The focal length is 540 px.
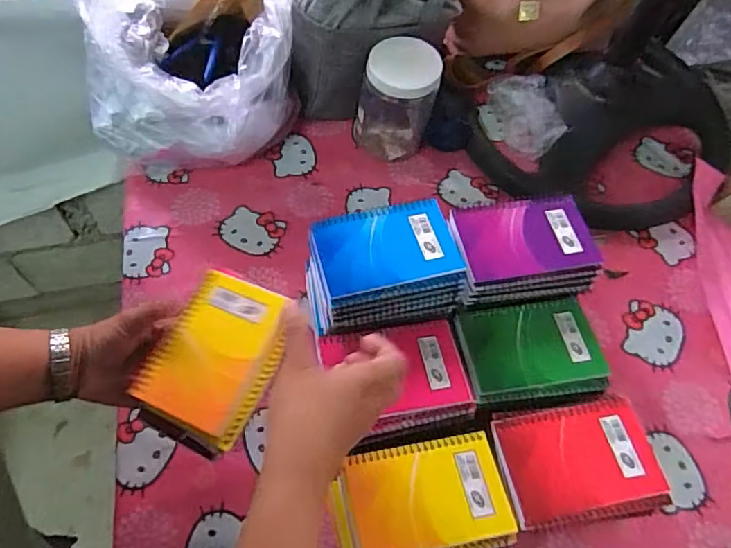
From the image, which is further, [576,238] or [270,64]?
[270,64]

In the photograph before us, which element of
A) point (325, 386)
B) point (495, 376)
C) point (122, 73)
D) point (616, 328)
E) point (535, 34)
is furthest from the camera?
point (535, 34)

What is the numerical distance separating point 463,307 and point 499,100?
1.379 ft

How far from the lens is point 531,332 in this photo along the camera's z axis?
0.57 meters

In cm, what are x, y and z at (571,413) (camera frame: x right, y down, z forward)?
(18.5, 12.4, 54.3)

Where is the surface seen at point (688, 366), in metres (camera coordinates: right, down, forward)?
(0.383, 0.106, 0.725)

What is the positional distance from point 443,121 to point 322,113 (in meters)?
0.18

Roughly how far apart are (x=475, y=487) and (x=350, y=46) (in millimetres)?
531

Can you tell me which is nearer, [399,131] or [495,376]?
[495,376]

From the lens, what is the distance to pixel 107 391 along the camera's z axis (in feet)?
1.54

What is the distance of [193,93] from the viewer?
644mm

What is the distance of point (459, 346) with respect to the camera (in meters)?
0.56

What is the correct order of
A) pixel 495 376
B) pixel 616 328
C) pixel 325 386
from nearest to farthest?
pixel 325 386
pixel 495 376
pixel 616 328

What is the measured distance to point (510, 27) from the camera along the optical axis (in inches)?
32.11

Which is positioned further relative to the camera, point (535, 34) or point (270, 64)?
point (535, 34)

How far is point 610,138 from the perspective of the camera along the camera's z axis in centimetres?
82.3

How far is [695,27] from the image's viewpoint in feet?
3.55

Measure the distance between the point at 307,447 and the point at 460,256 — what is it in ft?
0.84

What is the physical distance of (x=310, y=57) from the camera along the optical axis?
73.0 cm

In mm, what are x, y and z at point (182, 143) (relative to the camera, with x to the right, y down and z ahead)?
(-252, -181, 702)

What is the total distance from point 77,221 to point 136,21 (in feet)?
1.72

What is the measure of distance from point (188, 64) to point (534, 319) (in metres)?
0.55

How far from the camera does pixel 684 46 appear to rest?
1.13 metres
